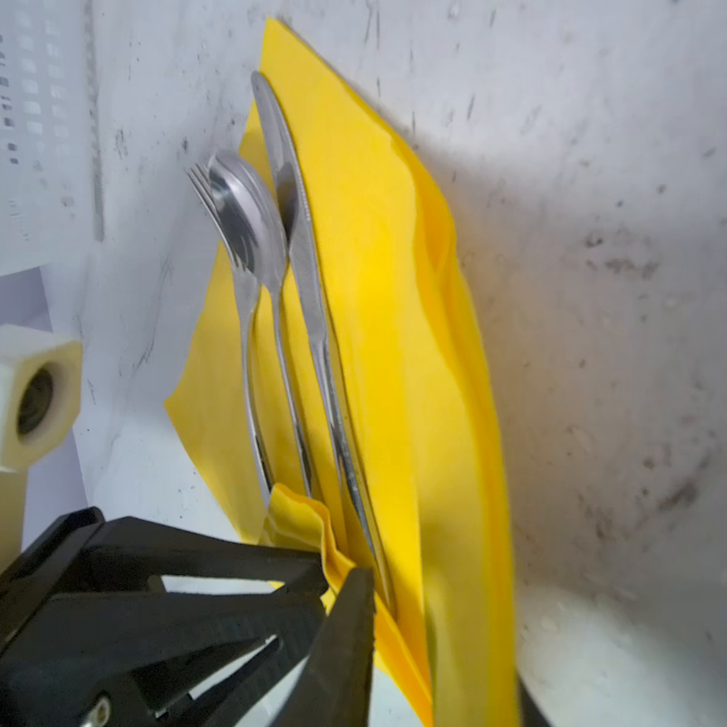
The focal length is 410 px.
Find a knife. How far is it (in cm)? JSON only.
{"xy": [278, 137], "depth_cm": 13.8}
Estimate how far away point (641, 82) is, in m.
0.073
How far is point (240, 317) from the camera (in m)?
0.178
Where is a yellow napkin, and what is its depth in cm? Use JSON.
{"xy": [455, 601], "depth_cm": 8.0}
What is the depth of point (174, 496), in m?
0.288
